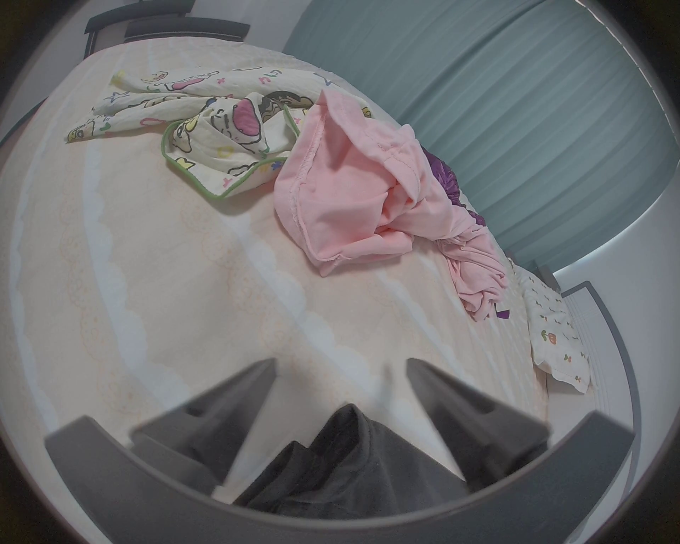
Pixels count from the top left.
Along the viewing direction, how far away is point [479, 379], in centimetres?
17.6cm
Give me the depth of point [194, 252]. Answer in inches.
3.2in
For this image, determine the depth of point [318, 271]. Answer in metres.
0.120m
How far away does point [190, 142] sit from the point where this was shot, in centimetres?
8.8cm
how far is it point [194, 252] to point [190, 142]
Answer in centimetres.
8.3cm
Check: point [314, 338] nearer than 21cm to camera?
Yes
